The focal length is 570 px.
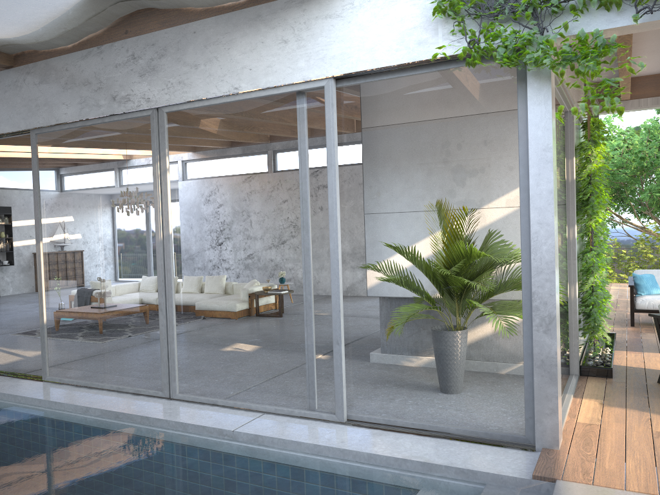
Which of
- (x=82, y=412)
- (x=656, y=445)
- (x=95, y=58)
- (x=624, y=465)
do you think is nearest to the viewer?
(x=624, y=465)

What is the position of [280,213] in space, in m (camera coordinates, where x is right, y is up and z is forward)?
(-0.41, 0.29, 4.75)

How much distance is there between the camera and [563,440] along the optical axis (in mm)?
3965

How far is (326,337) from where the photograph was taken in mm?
4591

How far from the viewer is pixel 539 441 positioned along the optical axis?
152 inches

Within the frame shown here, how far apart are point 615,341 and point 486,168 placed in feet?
12.5

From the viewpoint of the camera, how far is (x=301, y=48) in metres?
4.56

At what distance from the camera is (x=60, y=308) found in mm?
6064

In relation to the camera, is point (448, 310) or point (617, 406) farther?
point (617, 406)

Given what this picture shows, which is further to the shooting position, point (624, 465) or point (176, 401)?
point (176, 401)

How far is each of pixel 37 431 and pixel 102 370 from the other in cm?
107

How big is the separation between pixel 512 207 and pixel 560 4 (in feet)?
4.37

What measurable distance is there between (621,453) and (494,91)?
2552 millimetres

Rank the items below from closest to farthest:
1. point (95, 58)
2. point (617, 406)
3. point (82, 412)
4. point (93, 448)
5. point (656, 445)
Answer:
point (656, 445), point (93, 448), point (617, 406), point (82, 412), point (95, 58)

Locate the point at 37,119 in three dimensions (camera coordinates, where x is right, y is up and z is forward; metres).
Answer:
(-3.11, 1.36, 6.08)

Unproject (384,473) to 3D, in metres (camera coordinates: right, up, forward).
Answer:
(0.36, -1.48, 3.74)

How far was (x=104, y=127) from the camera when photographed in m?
5.65

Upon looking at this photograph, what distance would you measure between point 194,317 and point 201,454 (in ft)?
4.56

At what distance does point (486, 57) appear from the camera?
400 centimetres

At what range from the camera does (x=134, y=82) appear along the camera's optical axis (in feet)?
17.8

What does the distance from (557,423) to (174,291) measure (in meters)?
3.41

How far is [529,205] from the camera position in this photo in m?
3.91

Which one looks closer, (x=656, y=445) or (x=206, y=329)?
(x=656, y=445)
